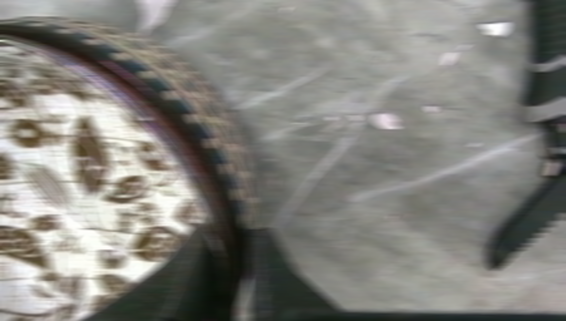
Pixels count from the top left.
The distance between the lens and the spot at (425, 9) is 0.17 metres.
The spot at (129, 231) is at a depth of 0.17 metres.
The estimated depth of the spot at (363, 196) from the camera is 0.20 metres.
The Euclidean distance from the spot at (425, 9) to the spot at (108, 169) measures 0.11 metres.
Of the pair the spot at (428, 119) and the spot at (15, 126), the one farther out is the spot at (428, 119).
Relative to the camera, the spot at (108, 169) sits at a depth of 0.17 metres.
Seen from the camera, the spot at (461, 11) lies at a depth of 0.17 metres.
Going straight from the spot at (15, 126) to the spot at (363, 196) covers 0.12 metres.
